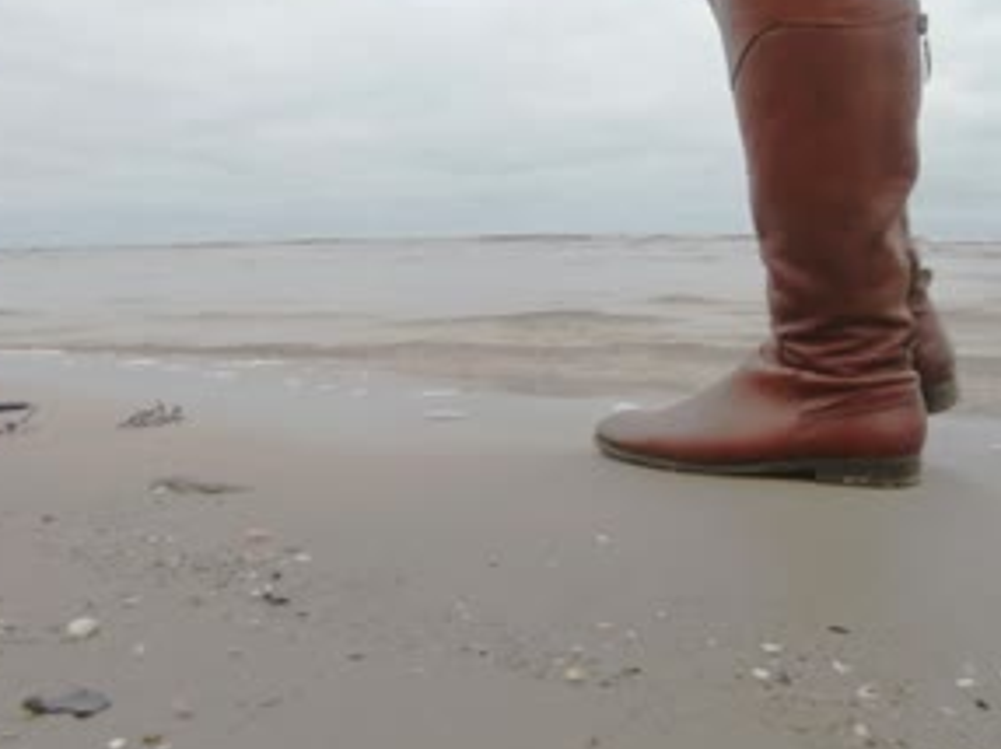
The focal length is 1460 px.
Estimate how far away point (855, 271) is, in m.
1.240
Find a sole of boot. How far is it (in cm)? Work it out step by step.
Position in the image: (789, 470)
Edges: (600, 449), (918, 477)
Span in the image = sqrt((918 - 600)**2 + (477 - 449)**2) = 319 px
Actual span ~ 27.0 cm
Depth = focal length * actual span / span in the image = 1460 * 27.0 / 319 = 123.6 cm
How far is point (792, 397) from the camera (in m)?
1.256
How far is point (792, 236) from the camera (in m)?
1.242
